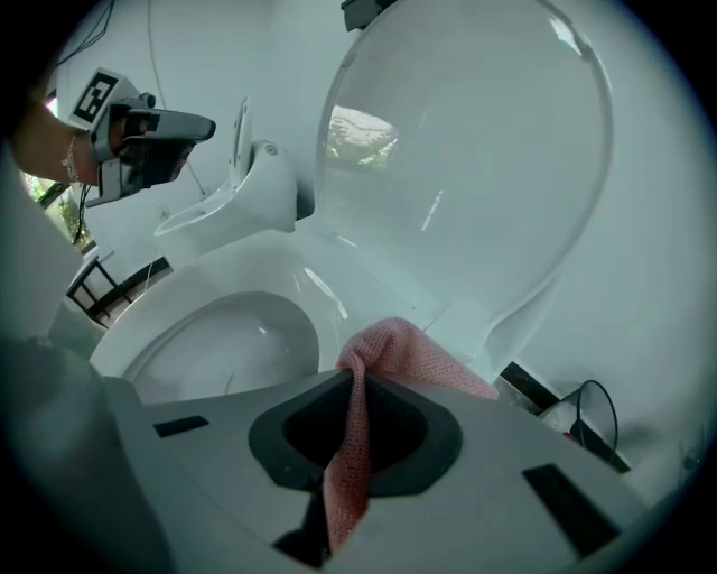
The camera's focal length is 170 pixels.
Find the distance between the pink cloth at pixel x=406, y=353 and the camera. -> 11.3cm.
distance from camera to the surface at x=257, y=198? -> 54.3cm.
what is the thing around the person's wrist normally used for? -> it's a bracelet, worn as jewelry.
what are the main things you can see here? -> a toilet with its lid up, a pink cloth, a hand-held device with a black and white marker
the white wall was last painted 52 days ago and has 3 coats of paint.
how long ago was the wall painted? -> 52 days ago
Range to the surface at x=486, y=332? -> 13.1cm.
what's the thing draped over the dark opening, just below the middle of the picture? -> a pink cloth
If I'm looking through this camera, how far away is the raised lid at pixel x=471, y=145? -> 10.8cm.
